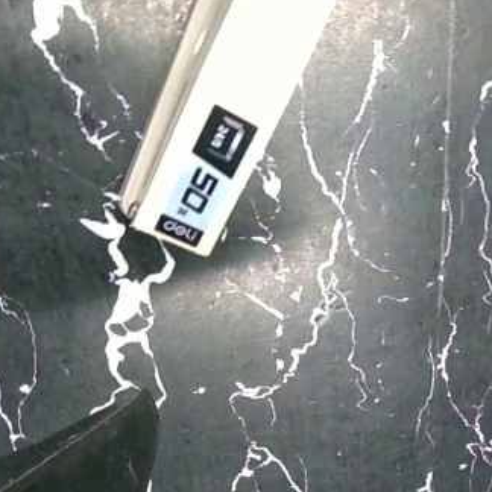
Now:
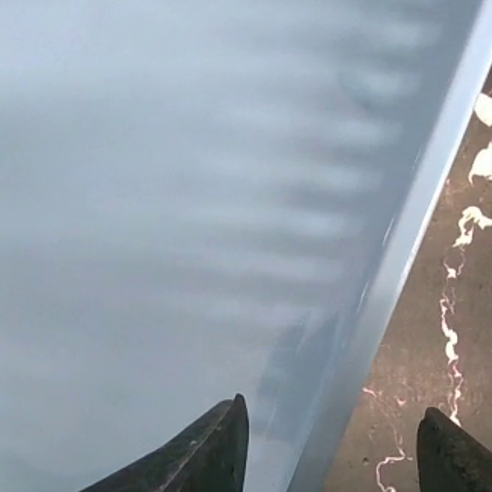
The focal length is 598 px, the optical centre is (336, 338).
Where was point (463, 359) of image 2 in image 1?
out of view
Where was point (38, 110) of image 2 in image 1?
out of view
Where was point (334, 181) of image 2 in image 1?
out of view
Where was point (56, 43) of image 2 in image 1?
out of view
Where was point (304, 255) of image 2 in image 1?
out of view
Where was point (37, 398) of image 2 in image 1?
out of view
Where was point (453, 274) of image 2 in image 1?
out of view
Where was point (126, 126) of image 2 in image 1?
out of view
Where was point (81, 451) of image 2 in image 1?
out of view
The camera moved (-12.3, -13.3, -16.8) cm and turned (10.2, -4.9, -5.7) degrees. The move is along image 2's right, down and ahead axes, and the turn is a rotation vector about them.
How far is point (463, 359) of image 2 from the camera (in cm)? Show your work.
Same point in image 1: out of view, so can't triangulate
Depth ~ 34.2 cm
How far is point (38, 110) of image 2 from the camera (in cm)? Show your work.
Same point in image 1: out of view, so can't triangulate
Depth ~ 23.4 cm
